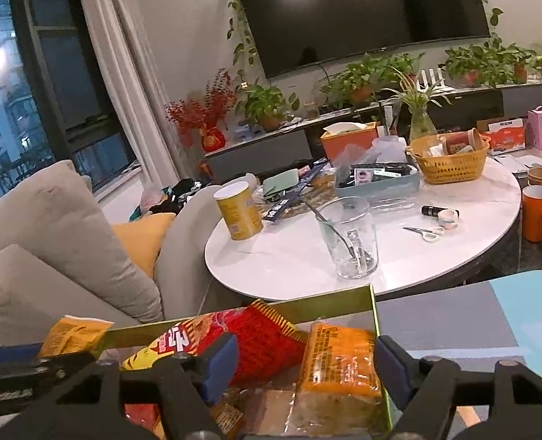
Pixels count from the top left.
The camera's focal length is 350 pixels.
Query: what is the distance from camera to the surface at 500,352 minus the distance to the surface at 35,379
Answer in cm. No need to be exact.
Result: 7 centimeters.
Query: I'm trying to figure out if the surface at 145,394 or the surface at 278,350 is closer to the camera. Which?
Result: The surface at 145,394.
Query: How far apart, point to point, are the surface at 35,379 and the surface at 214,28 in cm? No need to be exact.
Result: 243 centimeters.
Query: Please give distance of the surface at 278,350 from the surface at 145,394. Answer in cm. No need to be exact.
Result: 15 centimeters.
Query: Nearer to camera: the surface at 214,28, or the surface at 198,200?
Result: The surface at 198,200.
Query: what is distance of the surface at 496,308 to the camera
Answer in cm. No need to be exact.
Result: 24 centimeters.
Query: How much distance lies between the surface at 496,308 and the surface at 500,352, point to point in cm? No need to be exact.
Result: 5 centimeters.
